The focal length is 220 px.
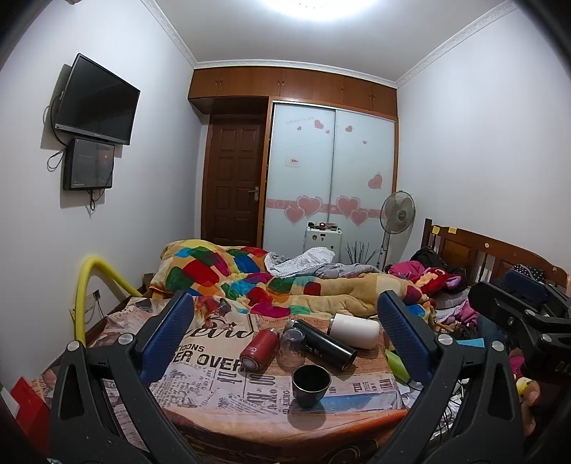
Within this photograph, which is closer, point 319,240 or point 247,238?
point 319,240

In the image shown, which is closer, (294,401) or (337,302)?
(294,401)

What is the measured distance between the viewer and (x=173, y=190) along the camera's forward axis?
88.15 inches

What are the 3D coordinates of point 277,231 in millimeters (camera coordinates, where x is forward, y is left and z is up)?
(2451, 88, -16)

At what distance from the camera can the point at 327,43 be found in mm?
1558

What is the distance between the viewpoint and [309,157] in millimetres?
2313

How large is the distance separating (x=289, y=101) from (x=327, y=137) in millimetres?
591

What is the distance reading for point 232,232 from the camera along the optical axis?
307.1 cm

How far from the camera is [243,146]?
2.856 m

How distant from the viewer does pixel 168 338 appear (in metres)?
0.077

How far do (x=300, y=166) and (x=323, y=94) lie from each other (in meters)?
0.911

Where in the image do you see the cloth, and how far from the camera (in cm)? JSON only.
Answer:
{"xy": [214, 361], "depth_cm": 45.1}

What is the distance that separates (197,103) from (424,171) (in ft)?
8.876

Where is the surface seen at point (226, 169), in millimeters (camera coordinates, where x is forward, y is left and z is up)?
(2908, 822, 846)

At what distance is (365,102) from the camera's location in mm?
2153

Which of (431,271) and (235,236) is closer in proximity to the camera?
(431,271)

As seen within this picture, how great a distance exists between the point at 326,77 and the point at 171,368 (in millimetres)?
2816

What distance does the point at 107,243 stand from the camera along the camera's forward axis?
3.810ft

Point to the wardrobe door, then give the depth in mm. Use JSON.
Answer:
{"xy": [294, 161], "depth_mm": 2323}
